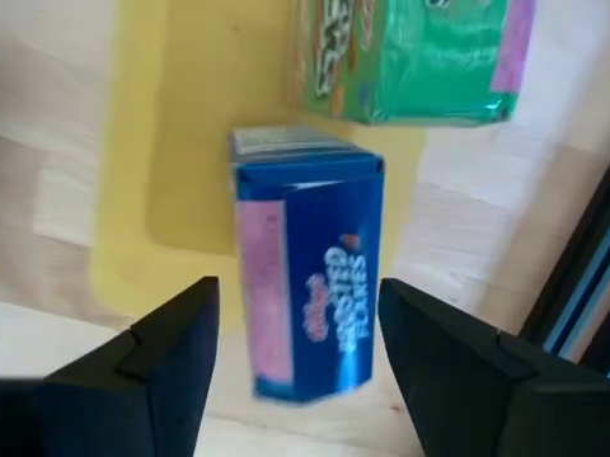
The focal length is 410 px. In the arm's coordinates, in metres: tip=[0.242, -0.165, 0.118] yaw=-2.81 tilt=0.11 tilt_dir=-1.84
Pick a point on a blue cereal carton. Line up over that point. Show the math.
Blue cereal carton: pixel (313, 265)
Spot straight below the gripper: (305, 296)
Offset right in the image ≈ 0.002 m
Offset up in the image ≈ 0.009 m
Image right, in the arm's axes = (cos(yaw), sin(yaw)) = (cos(-2.81), sin(-2.81)) = (-0.946, -0.326)
Image up, in the arm's axes = (-sin(yaw), cos(yaw)) = (0.326, -0.946)
Move = offset right × image right + offset up × image up = 0.002 × (-0.946, -0.326) + 0.009 × (0.326, -0.946) = (0.001, -0.009) m
Target = tip + move = (0.242, -0.165) + (0.001, -0.009) = (0.243, -0.174) m
Length of the move = √(0.001² + (-0.009)²) = 0.009 m
Lined up already (within 0.02 m)? 0.009 < 0.02, so yes
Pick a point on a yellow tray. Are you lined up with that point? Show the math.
Yellow tray: pixel (135, 151)
Spot straight below the gripper: (305, 296)
Offset right in the image ≈ -0.072 m
Offset up in the image ≈ 0.026 m
Image right, in the arm's axes = (cos(yaw), sin(yaw)) = (cos(-2.81), sin(-2.81)) = (-0.946, -0.326)
Image up, in the arm's axes = (-sin(yaw), cos(yaw)) = (0.326, -0.946)
Move = offset right × image right + offset up × image up = -0.072 × (-0.946, -0.326) + 0.026 × (0.326, -0.946) = (0.077, -0.001) m
Target = tip + move = (0.242, -0.165) + (0.077, -0.001) = (0.319, -0.166) m
Length of the move = √(0.077² + (-0.001)²) = 0.077 m
Lined up (within 0.02 m)? 0.077 ≥ 0.02, so no
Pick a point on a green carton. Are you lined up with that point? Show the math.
Green carton: pixel (407, 57)
Spot straight below the gripper: (305, 296)
Offset right in the image ≈ 0.025 m
Offset up in the image ≈ 0.060 m
Image right, in the arm's axes = (cos(yaw), sin(yaw)) = (cos(-2.81), sin(-2.81)) = (-0.946, -0.326)
Image up, in the arm's axes = (-sin(yaw), cos(yaw)) = (0.326, -0.946)
Move = offset right × image right + offset up × image up = 0.025 × (-0.946, -0.326) + 0.060 × (0.326, -0.946) = (-0.004, -0.065) m
Target = tip + move = (0.242, -0.165) + (-0.004, -0.065) = (0.238, -0.230) m
Length of the move = √((-0.004)² + (-0.065)²) = 0.065 m
Lined up (within 0.02 m)? 0.065 ≥ 0.02, so no
